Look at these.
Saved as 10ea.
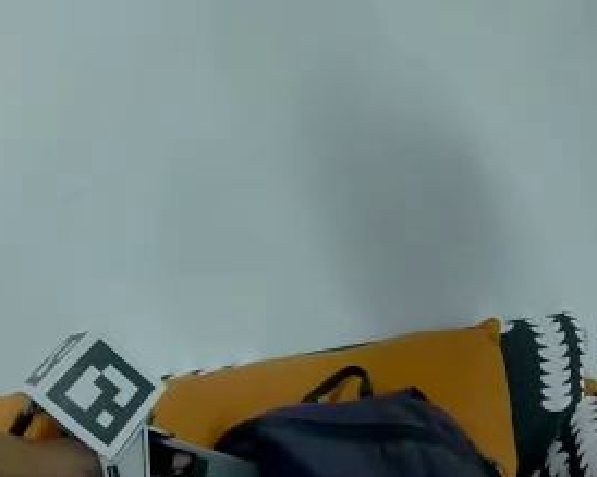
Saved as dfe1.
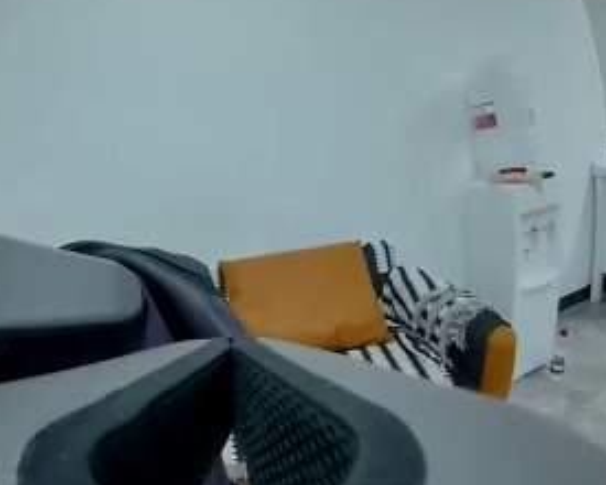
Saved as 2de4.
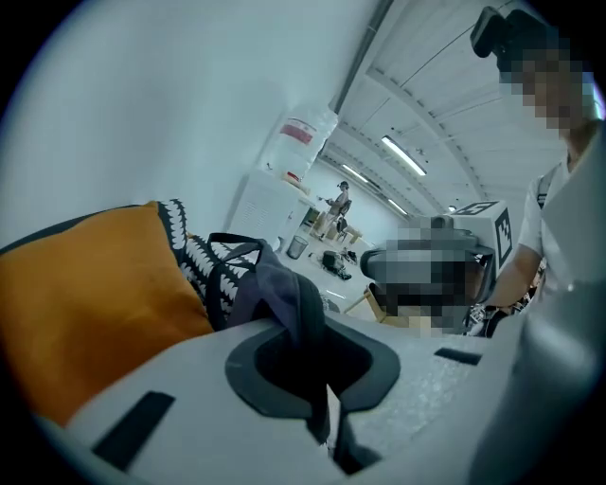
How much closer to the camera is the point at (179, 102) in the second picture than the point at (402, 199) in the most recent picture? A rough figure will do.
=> 377 centimeters
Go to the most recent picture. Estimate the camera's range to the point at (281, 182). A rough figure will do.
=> 71 centimeters
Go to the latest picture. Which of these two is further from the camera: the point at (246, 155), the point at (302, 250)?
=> The point at (302, 250)
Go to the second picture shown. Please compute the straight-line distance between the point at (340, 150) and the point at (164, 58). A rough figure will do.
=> 81 centimeters
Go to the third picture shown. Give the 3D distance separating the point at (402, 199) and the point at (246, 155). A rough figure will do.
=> 614 centimeters
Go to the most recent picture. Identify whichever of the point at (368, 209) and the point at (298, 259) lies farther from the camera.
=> The point at (368, 209)
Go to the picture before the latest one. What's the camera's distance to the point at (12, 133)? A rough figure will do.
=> 101 centimeters
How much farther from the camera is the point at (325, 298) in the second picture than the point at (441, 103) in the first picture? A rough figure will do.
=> 74 centimeters
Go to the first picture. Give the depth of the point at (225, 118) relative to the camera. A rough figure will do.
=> 50 centimeters
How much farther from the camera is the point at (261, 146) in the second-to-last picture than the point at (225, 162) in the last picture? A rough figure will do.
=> 76 centimeters
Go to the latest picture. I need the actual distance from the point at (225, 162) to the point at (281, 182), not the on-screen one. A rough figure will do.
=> 29 centimeters
